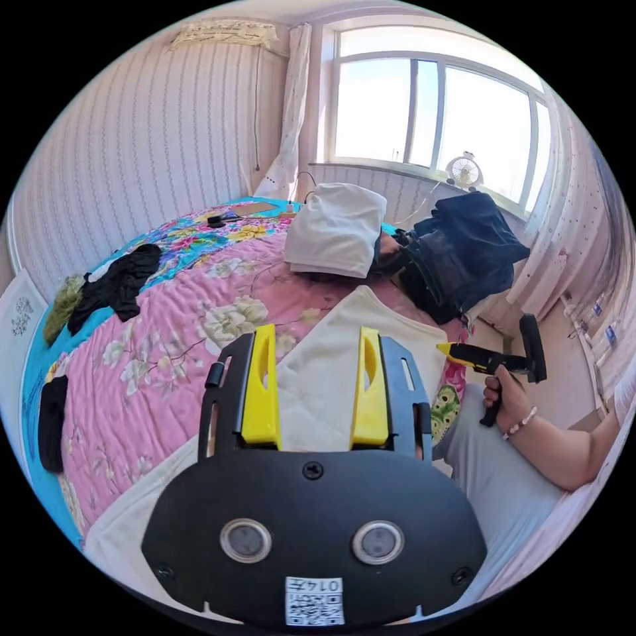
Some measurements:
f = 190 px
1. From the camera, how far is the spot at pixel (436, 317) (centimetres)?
41.8
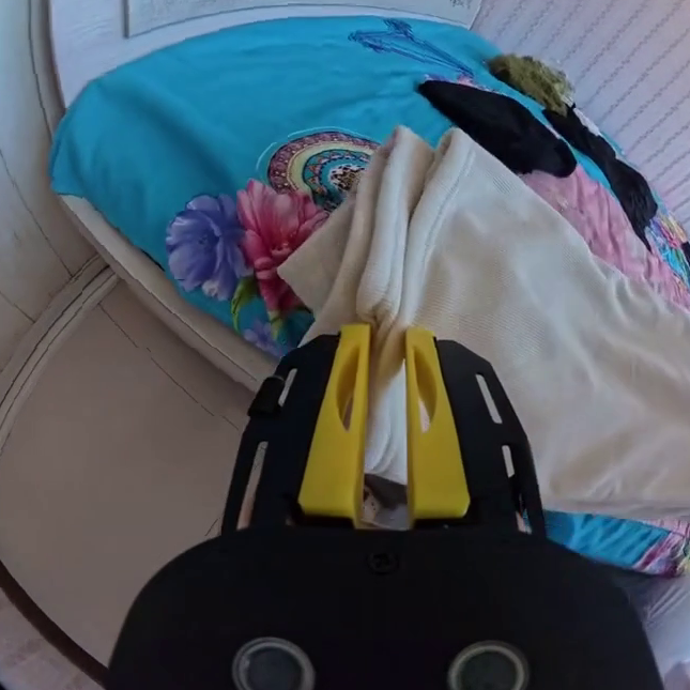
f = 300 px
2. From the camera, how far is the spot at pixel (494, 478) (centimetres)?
6.3
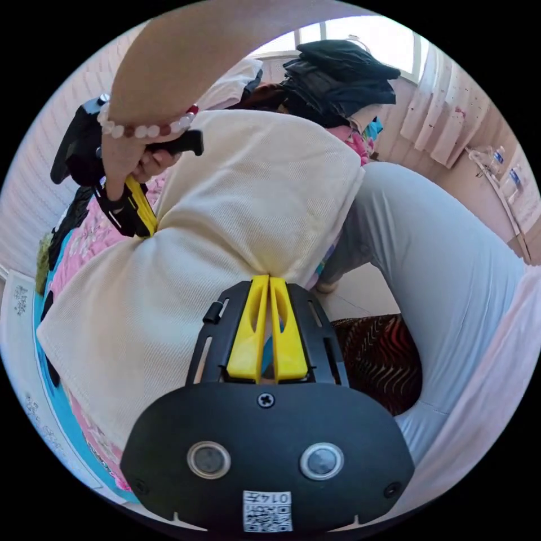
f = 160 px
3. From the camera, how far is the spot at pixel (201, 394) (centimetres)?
4.5
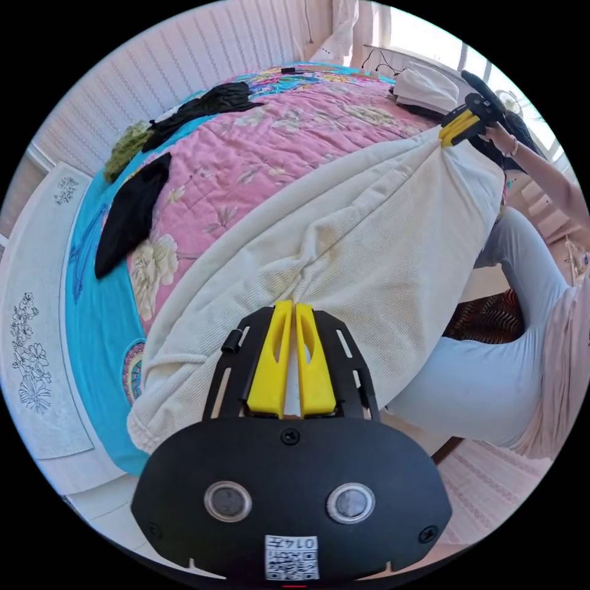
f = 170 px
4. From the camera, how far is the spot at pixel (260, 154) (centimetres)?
26.6
